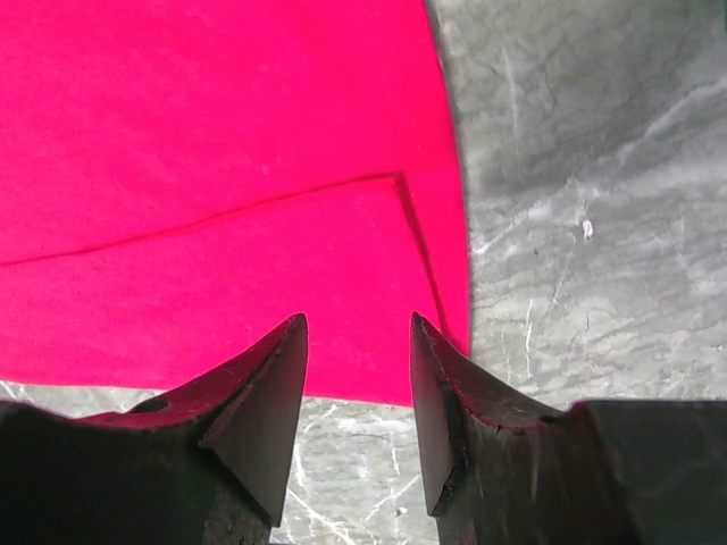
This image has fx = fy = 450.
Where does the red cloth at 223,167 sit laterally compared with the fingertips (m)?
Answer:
0.062 metres to the left
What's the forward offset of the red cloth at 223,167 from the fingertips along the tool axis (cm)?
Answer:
8.0 centimetres
